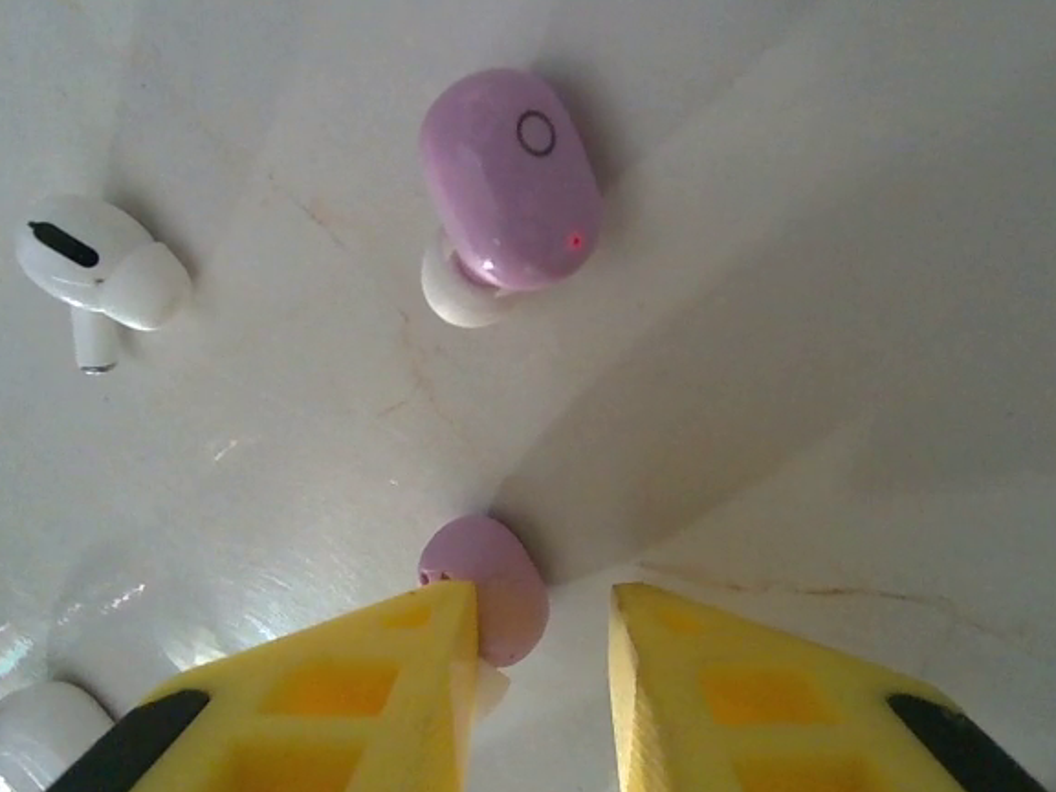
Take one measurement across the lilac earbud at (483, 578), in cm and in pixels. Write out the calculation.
Actual size: about 2.0 cm
Opposite edges: (442, 529), (537, 643)
Apparent size = sqrt((537 - 442)^2 + (643 - 529)^2) = 148 px
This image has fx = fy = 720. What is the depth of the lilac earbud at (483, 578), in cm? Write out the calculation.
Distance = focal length * actual size / apparent size = 720 * 2.0 / 148 = 9.7 cm
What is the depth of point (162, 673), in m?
0.177
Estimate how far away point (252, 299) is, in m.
0.105
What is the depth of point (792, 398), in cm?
7.7
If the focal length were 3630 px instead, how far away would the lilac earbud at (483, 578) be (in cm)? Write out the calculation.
Distance = focal length * actual size / apparent size = 3630 * 2.0 / 148 = 49.1 cm
